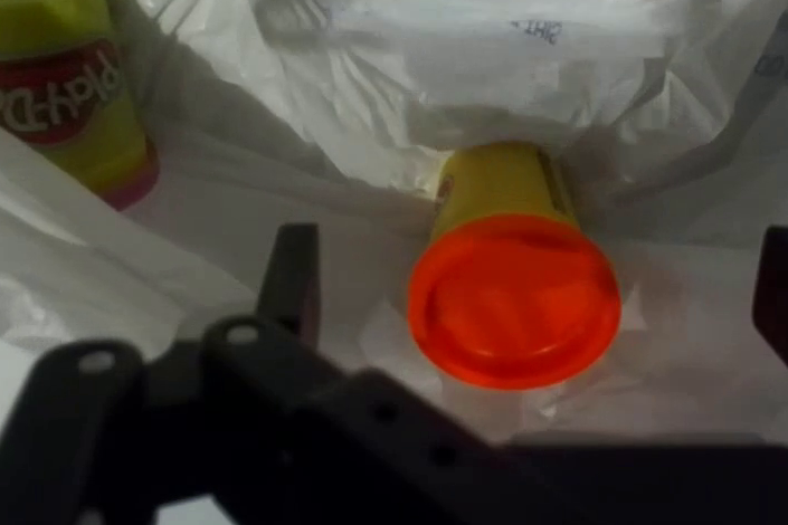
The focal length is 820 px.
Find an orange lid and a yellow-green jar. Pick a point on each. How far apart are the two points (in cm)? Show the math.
Orange lid: at (513, 305), depth: about 19.9 cm
Yellow-green jar: at (31, 57), depth: about 18.9 cm
Gap across the image: about 12.7 cm
Depth gap = 19.9 - 18.9 = 1.0 cm
Straight-line distance = sqrt(gap across the image^2 + depth gap^2) = sqrt(12.7^2 + 1.0^2) = 12.7 cm
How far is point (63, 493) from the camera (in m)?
0.085
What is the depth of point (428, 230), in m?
0.244
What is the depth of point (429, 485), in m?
0.081
